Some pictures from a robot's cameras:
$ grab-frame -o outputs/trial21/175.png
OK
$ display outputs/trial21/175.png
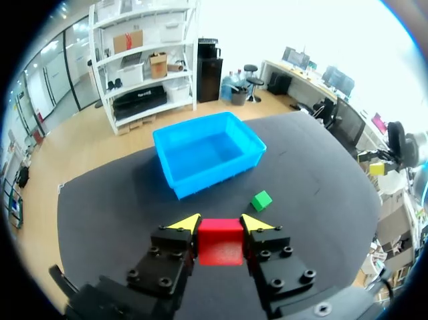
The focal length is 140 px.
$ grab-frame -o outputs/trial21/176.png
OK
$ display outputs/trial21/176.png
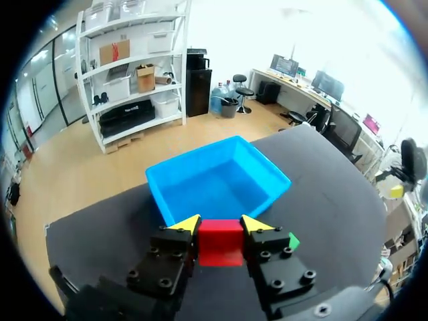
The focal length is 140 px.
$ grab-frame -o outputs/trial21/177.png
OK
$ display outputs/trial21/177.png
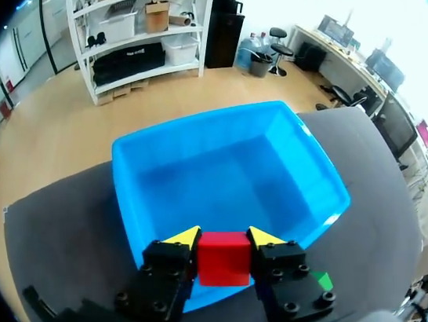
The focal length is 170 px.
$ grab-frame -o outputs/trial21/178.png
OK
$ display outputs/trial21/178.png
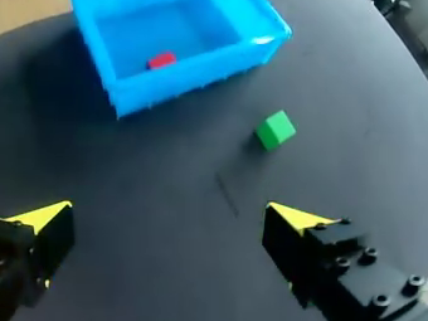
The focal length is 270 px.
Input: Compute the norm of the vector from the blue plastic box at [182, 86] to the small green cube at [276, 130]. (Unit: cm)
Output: 11.4 centimetres.
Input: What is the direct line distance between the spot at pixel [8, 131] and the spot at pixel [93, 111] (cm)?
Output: 10.3 centimetres.
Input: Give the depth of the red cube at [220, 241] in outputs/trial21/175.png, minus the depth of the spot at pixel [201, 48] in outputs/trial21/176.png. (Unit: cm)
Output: -133.4 centimetres.
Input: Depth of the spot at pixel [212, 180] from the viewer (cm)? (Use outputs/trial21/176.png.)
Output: 31.5 centimetres.
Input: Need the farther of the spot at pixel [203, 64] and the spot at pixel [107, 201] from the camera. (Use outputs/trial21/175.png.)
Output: The spot at pixel [203, 64].
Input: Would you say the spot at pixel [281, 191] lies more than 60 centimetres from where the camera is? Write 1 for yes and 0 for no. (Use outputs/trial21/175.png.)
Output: 0
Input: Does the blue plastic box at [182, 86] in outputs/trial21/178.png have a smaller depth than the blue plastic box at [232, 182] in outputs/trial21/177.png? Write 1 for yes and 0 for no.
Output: 0
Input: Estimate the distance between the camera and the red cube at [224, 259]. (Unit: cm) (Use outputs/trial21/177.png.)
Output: 9.0 centimetres.
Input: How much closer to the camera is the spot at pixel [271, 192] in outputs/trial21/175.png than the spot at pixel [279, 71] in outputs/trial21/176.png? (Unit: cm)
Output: 174.0 centimetres.
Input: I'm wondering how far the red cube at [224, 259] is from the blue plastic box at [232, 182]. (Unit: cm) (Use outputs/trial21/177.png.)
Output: 13.1 centimetres.
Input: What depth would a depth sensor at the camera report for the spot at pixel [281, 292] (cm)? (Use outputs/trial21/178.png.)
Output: 26.3 centimetres.
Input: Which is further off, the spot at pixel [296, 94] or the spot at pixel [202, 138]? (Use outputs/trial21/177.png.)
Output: The spot at pixel [296, 94].
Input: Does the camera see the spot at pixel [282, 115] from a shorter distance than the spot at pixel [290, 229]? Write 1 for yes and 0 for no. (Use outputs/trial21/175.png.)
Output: 0
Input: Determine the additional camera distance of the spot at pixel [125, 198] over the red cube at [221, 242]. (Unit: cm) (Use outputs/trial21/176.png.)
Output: 16.2 centimetres.
